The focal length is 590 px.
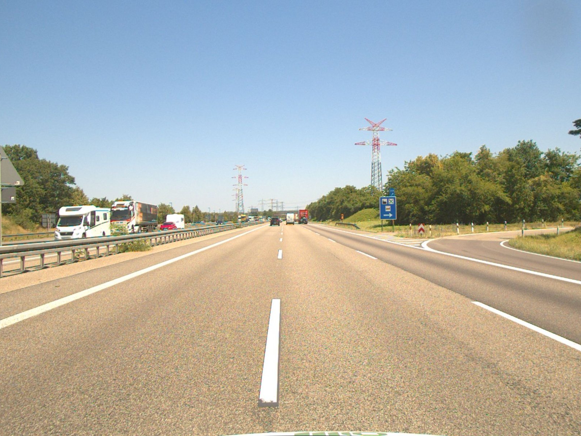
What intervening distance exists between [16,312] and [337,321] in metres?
5.09

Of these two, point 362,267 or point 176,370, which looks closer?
point 176,370

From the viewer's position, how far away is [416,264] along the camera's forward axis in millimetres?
19898

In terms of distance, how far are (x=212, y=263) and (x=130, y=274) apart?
423 cm

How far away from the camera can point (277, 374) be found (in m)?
5.82

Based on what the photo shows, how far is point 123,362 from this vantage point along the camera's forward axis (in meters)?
6.26

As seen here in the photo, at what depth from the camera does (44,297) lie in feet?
36.8

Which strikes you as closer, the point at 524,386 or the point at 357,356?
the point at 524,386

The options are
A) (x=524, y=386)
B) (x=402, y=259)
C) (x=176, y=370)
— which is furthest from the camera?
(x=402, y=259)

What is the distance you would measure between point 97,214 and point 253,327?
42.5 metres

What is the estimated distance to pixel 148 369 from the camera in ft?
19.5

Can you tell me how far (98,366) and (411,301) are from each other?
6422mm

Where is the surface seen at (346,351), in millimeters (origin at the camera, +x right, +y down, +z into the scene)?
(656, 1476, 6777)

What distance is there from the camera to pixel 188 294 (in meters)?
11.8

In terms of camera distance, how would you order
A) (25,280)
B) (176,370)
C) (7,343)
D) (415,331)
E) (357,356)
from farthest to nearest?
1. (25,280)
2. (415,331)
3. (7,343)
4. (357,356)
5. (176,370)

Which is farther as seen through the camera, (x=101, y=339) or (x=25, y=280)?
(x=25, y=280)

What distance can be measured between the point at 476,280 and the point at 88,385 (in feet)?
37.0

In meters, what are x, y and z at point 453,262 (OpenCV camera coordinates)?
(5.79, 1.52, 20.64)

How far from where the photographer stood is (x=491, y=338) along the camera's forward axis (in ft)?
24.9

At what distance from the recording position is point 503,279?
1485 centimetres

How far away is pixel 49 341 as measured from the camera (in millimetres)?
7240

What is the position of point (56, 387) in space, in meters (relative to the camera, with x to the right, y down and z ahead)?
(-2.09, 1.44, 5.30)

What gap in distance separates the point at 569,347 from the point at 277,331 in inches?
148
